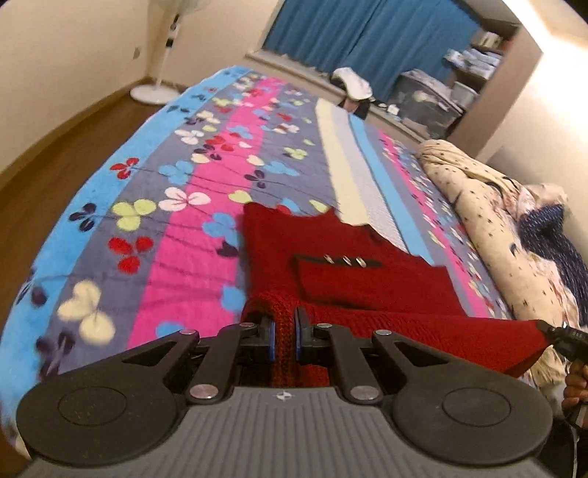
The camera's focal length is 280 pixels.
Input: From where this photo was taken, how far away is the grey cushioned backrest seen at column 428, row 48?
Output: I can't answer that: there isn't a grey cushioned backrest in the photo.
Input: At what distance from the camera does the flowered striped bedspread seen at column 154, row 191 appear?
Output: The flowered striped bedspread seen at column 154, row 191 is at a depth of 15.4 inches.
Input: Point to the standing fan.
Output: column 169, row 43
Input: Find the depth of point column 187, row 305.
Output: The camera is separated from point column 187, row 305 by 11.6 inches.
